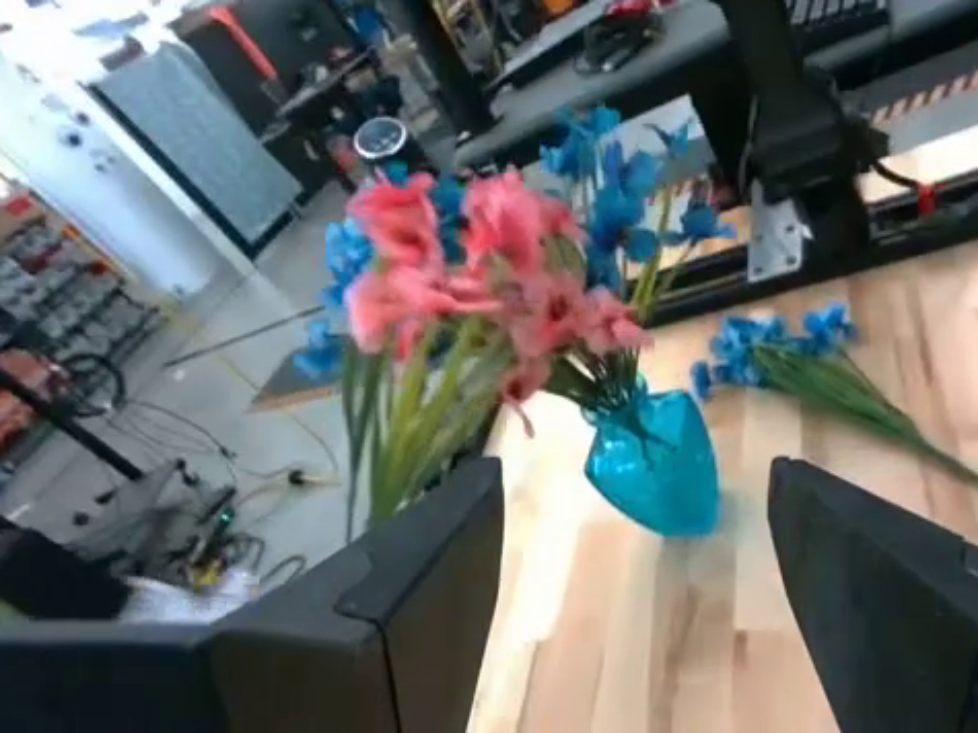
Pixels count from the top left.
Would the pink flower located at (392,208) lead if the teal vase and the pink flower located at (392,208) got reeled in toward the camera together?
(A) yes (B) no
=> A
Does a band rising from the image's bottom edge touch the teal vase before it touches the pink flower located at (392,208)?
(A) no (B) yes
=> B
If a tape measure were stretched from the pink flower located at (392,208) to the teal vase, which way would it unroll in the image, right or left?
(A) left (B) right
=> B
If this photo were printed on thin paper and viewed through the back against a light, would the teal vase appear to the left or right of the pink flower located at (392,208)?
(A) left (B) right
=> A
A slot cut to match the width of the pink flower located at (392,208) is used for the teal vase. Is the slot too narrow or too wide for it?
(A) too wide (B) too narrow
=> B
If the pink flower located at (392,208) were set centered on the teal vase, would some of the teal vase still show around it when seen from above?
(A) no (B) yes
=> B
